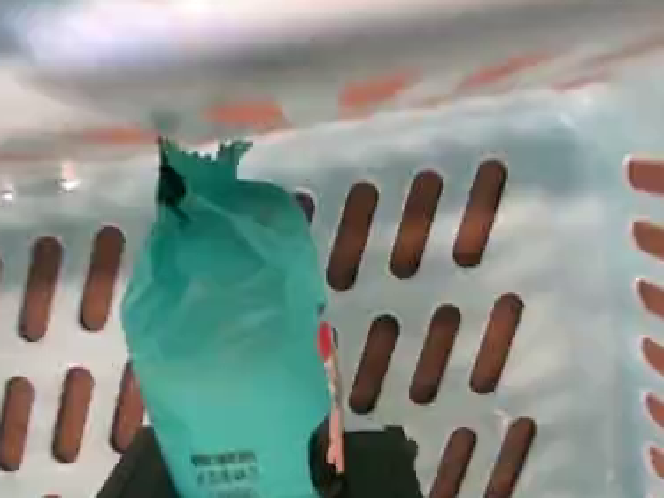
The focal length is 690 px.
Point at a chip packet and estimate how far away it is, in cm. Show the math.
Position in the image: (231, 378)
Edges: (146, 412), (335, 393)
Size in the image = √((335 − 146)² + (412 − 393)²) = 190 px
True size ≈ 3.0 cm
Distance from the camera = focal length × true size / size in the image = 690 × 3.0 / 190 = 10.9 cm
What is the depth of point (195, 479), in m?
0.111
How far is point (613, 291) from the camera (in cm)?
23.4
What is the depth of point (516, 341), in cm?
24.2
